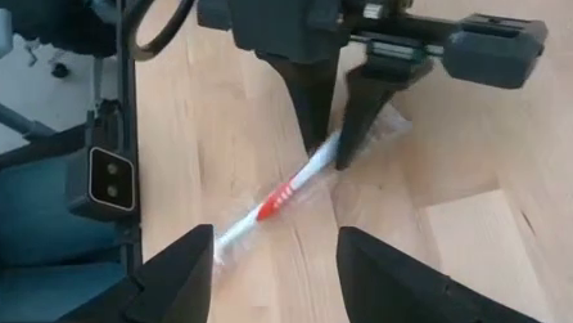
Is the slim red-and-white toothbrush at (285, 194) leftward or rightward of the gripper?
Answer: Right
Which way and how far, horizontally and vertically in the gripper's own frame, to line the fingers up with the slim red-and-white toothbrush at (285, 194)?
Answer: Right by 0.016 metres / down by 0.058 metres
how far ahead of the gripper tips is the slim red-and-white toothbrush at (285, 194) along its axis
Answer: 0.159 metres
